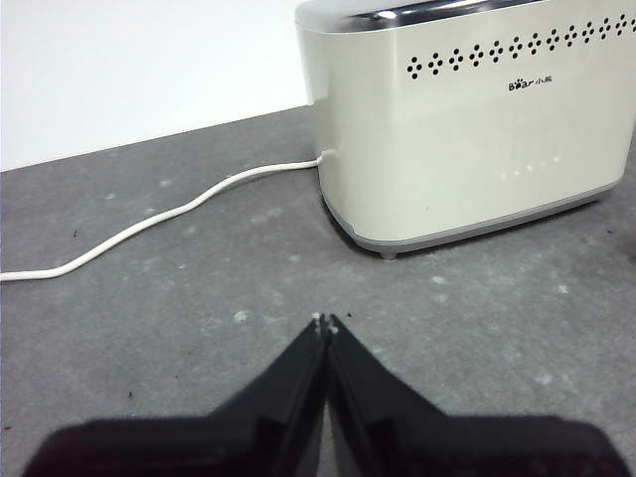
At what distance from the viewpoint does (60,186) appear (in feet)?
1.91

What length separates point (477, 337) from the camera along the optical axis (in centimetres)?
27.8

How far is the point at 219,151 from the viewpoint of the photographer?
610 mm

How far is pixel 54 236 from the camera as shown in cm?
46.6

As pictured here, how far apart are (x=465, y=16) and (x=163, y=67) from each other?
0.52 metres

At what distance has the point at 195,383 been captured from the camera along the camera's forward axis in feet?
0.91

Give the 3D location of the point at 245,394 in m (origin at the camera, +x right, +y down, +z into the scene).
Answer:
(-0.015, 0.030, 0.087)

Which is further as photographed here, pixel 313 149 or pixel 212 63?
pixel 212 63

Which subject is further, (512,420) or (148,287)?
(148,287)

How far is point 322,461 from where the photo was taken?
22.5 cm

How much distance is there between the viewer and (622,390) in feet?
0.77

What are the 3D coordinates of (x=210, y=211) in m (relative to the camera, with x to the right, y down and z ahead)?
(-0.120, -0.029, 0.469)

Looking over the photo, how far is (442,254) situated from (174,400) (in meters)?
0.22

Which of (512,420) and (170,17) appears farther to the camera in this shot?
(170,17)

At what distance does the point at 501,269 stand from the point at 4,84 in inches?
26.30

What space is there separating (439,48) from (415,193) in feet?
0.31

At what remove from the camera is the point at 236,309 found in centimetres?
33.0
